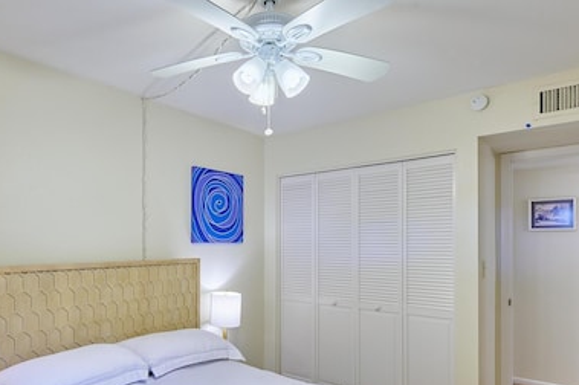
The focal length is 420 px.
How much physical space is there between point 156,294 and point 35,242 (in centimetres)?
90

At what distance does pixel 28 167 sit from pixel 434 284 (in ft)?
9.51

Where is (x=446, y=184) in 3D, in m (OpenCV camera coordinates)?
(1.12, -0.04, 3.30)

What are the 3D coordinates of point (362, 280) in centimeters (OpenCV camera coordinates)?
(59, 75, 358)

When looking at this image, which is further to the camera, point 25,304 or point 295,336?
point 295,336

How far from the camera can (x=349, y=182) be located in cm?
375

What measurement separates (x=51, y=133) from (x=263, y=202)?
2.16 metres

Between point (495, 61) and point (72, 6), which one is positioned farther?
point (495, 61)

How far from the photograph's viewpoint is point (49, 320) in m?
2.15

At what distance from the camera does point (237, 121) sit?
3676 mm

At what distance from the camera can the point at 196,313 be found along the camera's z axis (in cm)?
310

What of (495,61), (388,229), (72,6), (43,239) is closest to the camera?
(72,6)

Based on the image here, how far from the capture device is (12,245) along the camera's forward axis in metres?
2.13

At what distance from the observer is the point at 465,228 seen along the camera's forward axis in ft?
10.5

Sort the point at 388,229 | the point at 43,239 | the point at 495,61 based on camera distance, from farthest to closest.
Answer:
1. the point at 388,229
2. the point at 495,61
3. the point at 43,239

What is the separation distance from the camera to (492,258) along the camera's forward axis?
11.3 ft

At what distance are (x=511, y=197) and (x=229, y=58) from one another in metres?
2.95

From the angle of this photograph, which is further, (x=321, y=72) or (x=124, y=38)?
(x=321, y=72)

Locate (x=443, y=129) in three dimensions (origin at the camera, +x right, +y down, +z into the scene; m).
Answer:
(1.07, -0.43, 3.30)

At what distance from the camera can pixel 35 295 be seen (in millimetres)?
2107

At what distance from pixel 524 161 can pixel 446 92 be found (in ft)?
4.84

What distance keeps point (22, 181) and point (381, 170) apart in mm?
2638

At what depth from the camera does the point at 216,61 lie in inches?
70.4
